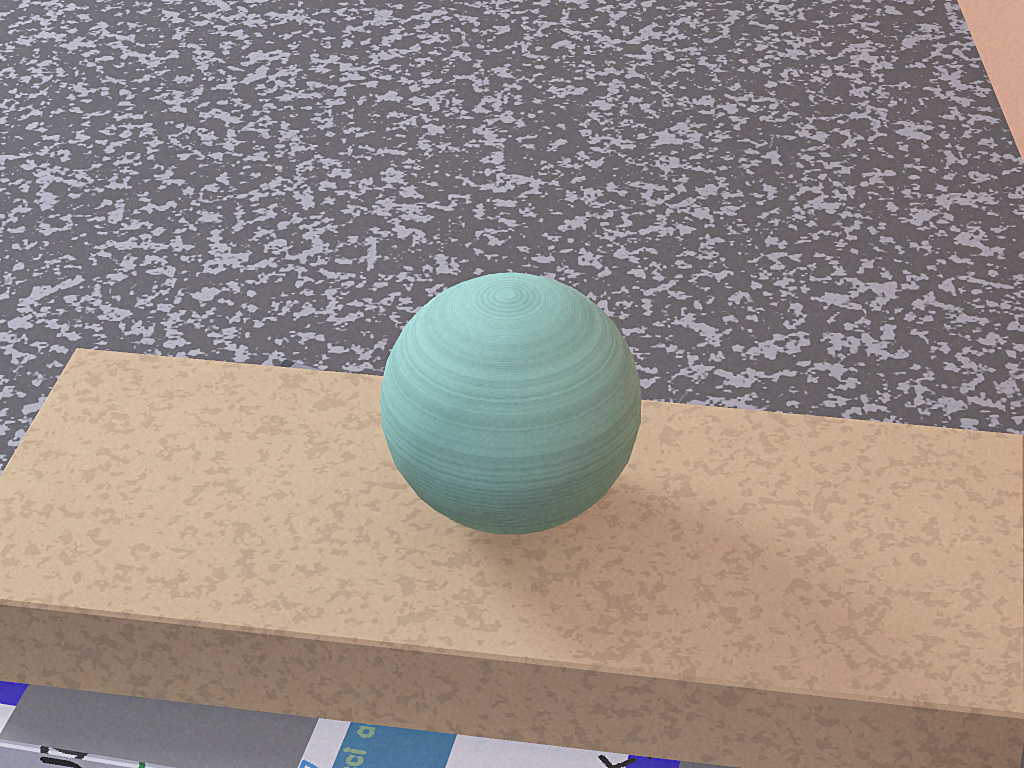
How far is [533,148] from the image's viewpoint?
2.571ft

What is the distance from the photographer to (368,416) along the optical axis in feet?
1.647

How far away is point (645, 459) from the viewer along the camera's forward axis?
487 millimetres

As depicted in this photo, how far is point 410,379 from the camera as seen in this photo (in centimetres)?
44.1

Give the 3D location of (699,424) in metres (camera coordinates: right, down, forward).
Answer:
(0.043, 0.009, 0.497)

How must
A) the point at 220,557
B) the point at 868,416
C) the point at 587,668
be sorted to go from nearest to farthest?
the point at 587,668
the point at 220,557
the point at 868,416

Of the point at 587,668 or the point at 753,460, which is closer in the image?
the point at 587,668

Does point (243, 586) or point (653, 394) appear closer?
point (243, 586)

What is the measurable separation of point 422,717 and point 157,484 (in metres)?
0.083

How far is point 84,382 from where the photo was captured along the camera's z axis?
515mm

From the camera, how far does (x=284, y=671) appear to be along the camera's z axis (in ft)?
1.475

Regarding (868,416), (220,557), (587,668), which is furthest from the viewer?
(868,416)

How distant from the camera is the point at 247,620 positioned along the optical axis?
447mm

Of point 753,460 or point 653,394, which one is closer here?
point 753,460

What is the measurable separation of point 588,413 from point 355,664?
70 mm

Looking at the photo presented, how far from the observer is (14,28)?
0.869 metres

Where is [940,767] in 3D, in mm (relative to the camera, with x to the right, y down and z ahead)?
(84, 76, 432)

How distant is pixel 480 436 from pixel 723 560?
0.205ft

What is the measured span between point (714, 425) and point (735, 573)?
0.167 feet

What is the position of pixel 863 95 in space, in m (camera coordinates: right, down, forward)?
(0.130, -0.107, 0.810)

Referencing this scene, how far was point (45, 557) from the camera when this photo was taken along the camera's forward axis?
464 mm

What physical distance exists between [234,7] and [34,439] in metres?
0.416

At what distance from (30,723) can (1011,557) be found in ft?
0.682
